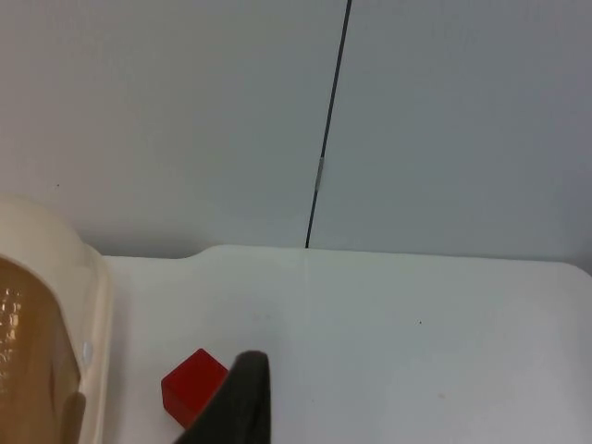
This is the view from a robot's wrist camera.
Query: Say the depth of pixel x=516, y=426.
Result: Close to 564mm.
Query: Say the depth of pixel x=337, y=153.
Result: Close to 605mm.
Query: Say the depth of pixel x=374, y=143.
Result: Close to 599mm.
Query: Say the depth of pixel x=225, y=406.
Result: Close to 89mm.
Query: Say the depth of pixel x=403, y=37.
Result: Close to 512mm.
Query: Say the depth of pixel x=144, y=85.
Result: Close to 538mm.
